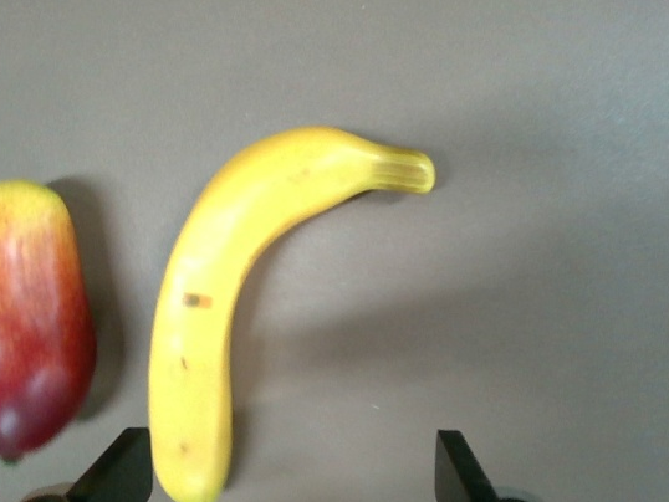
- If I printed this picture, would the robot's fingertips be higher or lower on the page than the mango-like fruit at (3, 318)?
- In the picture, the robot's fingertips appear lower than the mango-like fruit at (3, 318).
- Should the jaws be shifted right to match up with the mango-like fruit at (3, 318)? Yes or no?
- No
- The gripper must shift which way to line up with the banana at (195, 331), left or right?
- Should be left.
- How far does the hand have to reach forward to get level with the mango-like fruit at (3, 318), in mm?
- That'd be 28 millimetres.
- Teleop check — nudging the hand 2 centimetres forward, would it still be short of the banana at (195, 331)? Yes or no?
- Yes
